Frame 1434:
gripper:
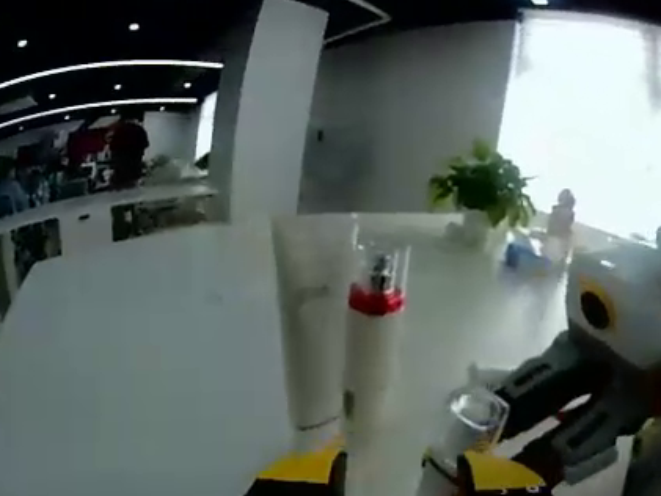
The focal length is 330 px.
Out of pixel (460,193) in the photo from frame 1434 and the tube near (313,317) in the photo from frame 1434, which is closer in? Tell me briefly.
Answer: The tube near (313,317) in the photo from frame 1434 sits closer.
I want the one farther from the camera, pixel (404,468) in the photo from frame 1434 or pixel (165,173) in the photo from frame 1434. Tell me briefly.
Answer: The farther one is pixel (165,173) in the photo from frame 1434.
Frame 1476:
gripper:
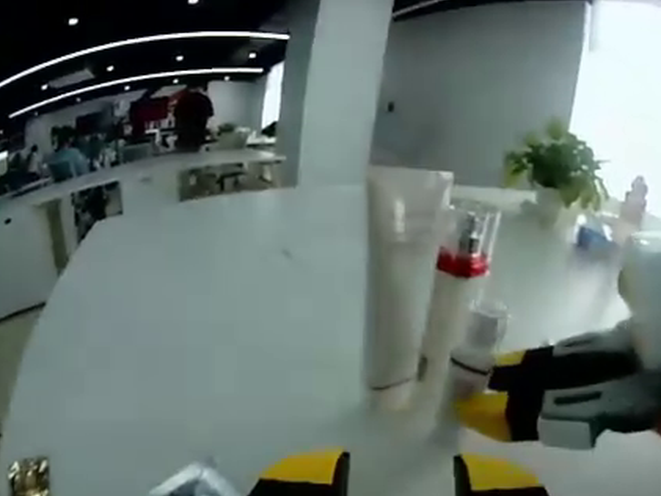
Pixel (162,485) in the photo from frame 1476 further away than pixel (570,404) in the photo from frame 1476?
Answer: yep
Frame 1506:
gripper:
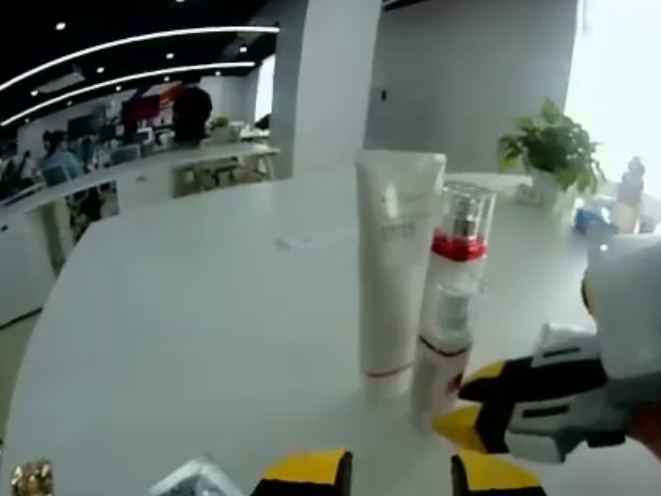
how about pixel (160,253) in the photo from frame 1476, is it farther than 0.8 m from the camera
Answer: nope
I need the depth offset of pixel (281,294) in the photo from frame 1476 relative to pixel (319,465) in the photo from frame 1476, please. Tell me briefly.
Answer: Roughly 0.35 m farther from the camera.
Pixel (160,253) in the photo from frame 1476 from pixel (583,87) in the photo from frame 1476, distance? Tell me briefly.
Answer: ~2.55 m
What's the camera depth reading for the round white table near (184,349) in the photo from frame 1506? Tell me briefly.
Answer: Depth: 0.31 m.
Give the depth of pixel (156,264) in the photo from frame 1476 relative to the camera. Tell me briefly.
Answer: I'd estimate 0.53 m.
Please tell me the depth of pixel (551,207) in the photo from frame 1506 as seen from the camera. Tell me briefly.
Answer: Approximately 0.87 m.
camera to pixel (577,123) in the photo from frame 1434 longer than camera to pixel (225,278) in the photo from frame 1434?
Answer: yep
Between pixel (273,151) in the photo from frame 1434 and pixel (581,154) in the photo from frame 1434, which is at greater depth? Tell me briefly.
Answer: Pixel (273,151) in the photo from frame 1434 is the more distant one.
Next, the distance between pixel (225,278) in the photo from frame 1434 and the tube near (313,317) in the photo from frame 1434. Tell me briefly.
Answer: About 0.45 m, straight-line.
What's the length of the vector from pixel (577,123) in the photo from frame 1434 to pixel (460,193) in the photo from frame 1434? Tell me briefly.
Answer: That's roughly 1.51 m.
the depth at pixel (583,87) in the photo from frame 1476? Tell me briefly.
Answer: It's roughly 1.64 m from the lens.
